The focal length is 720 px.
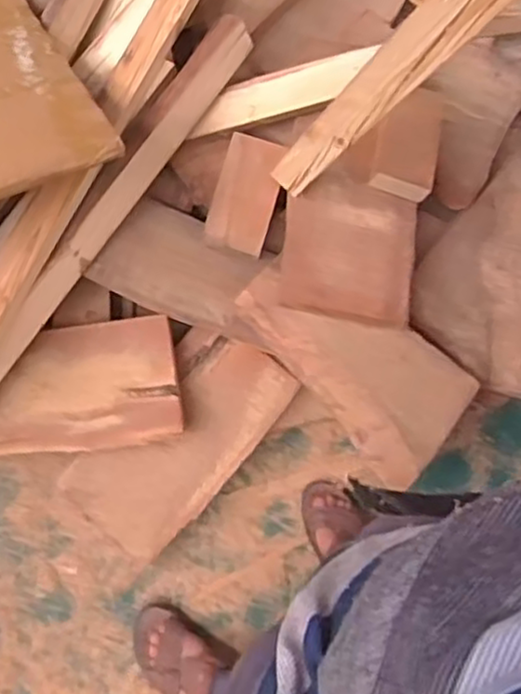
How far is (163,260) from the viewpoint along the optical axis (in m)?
1.404

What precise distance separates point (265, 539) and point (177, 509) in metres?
0.180

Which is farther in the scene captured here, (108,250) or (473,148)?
(473,148)

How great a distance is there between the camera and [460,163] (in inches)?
65.57

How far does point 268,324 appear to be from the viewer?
1414 millimetres

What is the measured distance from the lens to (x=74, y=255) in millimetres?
1314

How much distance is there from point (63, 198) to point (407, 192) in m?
0.678

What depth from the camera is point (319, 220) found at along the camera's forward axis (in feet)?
4.743

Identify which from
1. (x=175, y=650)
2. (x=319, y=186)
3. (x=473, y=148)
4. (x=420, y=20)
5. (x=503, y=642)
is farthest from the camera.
(x=473, y=148)

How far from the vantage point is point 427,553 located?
0.463m

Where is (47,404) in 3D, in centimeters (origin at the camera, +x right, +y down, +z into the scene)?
(-39.9, 10.5, 134.9)

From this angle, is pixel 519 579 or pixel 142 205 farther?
pixel 142 205

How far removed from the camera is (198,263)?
1.422 meters

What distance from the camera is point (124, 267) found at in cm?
137.8

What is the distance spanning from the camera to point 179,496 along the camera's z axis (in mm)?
1387

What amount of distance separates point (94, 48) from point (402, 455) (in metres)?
0.964

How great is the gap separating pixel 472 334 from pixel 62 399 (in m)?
0.839

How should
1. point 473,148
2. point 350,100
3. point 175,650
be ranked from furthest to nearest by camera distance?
point 473,148 > point 175,650 > point 350,100

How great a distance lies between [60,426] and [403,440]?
61.3 cm

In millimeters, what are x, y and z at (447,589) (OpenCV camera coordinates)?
(91, 118, 425)

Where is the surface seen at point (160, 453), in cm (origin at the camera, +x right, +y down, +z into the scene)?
(-18.9, 18.7, 137.2)

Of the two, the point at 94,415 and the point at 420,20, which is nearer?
the point at 420,20

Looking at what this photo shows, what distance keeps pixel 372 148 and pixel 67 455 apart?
844 millimetres
